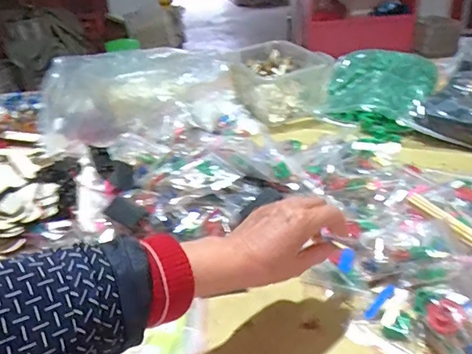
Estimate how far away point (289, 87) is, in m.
0.991
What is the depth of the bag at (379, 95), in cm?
95.4
